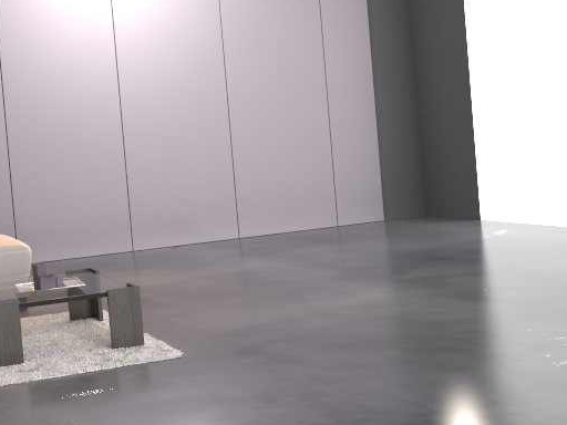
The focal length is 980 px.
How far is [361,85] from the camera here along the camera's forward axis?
9340 millimetres

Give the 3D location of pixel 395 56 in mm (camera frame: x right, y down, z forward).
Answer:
(1073, -1498, 9511)

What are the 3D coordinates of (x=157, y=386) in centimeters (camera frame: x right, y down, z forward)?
(-48, 66, 373)

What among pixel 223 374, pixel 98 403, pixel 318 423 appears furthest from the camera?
pixel 223 374

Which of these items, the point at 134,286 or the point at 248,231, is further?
the point at 248,231

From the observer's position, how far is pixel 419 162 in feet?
31.7

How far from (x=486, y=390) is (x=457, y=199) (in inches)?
233

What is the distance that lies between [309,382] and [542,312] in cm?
148

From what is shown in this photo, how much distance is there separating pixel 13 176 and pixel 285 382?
16.3ft

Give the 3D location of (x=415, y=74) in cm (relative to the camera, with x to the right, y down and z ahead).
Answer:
(127, -134, 960)

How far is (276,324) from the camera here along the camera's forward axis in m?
4.78

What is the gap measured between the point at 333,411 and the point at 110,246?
5378 millimetres

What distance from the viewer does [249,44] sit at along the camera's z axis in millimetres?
8842

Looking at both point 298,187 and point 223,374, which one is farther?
point 298,187

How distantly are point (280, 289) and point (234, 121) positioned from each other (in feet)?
10.7

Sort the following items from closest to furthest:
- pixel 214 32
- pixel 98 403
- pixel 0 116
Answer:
pixel 98 403 < pixel 0 116 < pixel 214 32

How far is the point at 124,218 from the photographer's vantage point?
842 cm

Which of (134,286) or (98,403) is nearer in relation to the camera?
(98,403)

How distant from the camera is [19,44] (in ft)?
26.2

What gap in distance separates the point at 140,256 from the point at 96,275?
3.08 meters

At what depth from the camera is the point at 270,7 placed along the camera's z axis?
8.91 meters

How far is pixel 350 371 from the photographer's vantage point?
3.79m

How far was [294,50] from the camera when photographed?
9.03m
